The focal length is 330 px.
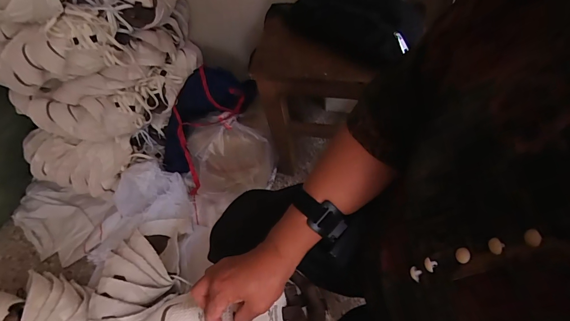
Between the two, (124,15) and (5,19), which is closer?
(5,19)

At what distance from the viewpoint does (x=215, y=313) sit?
0.362 meters

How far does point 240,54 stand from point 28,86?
56.8 cm

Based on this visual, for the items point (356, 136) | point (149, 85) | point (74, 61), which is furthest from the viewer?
point (149, 85)

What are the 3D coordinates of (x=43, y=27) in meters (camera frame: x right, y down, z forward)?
(-0.487, -0.268, 0.669)

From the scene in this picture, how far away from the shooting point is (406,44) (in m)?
0.557

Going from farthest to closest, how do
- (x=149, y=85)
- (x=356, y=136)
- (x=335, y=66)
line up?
(x=149, y=85) > (x=335, y=66) > (x=356, y=136)

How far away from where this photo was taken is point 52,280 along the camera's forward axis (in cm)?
80.5

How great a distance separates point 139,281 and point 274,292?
20.01 inches

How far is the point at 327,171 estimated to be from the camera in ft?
1.222

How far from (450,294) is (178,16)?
889 mm

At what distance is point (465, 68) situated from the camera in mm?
217

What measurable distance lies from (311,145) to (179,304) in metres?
0.680

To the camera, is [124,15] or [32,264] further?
[32,264]

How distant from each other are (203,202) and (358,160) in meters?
0.674

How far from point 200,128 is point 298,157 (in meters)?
0.307

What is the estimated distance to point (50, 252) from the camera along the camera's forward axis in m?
0.969

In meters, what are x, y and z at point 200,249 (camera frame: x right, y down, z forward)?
(-0.227, 0.238, 0.888)

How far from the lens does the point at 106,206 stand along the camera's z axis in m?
1.009

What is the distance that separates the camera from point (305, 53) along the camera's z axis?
2.064 ft

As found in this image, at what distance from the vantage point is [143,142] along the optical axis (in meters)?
0.961

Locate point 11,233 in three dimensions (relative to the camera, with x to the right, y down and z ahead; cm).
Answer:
(-85.4, 22.7, 103.7)

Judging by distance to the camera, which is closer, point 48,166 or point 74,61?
point 74,61
